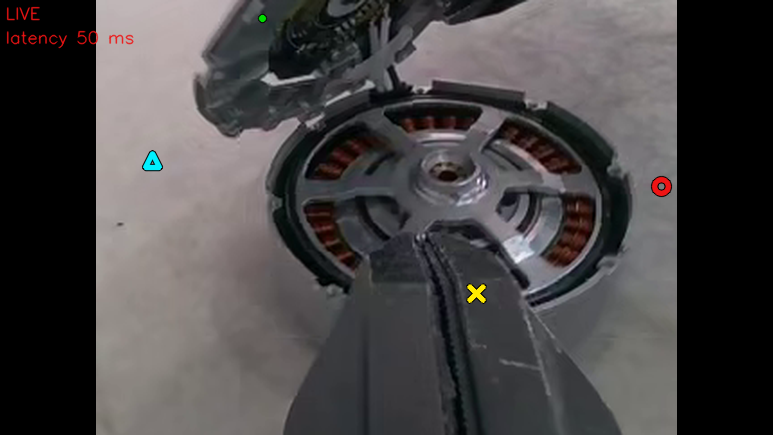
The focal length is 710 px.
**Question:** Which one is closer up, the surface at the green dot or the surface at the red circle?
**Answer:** surface at the green dot

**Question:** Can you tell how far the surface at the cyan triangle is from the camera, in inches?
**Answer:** 9.5

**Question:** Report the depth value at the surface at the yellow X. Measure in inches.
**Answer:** 3.0

